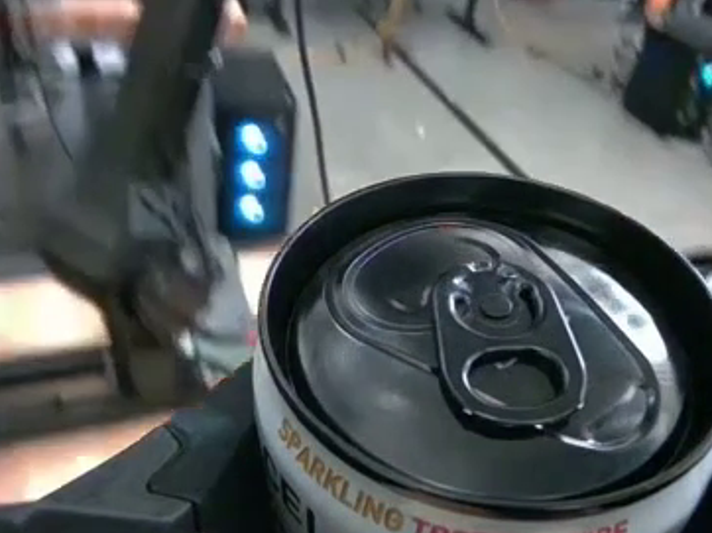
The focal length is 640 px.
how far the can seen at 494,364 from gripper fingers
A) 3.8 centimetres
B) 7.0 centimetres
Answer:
A
